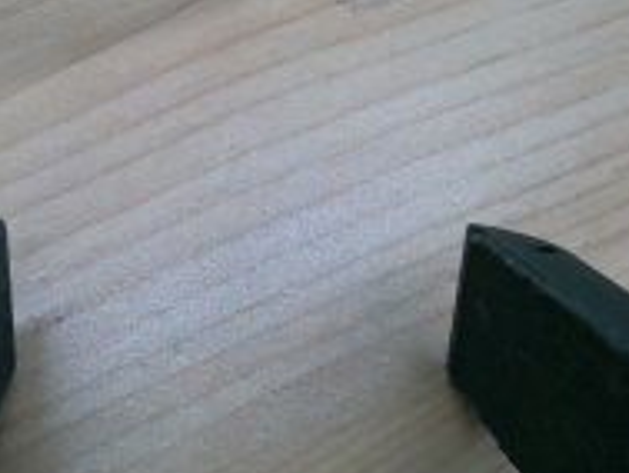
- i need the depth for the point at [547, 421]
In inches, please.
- approx. 3.7 inches
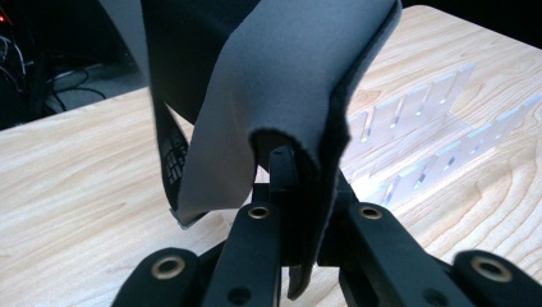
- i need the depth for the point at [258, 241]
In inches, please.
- approx. 2.5 inches
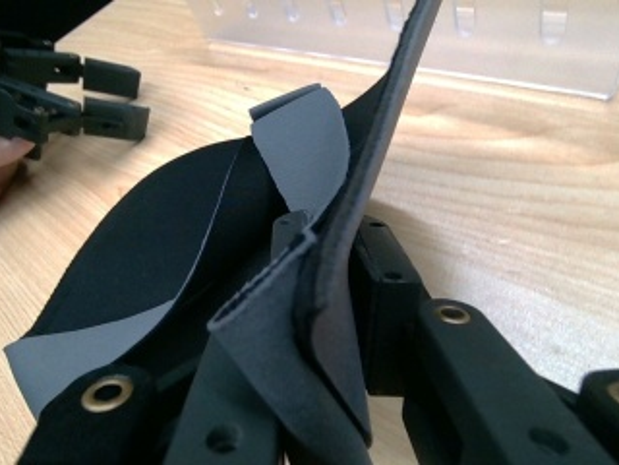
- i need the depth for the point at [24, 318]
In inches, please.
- approx. 8.5 inches
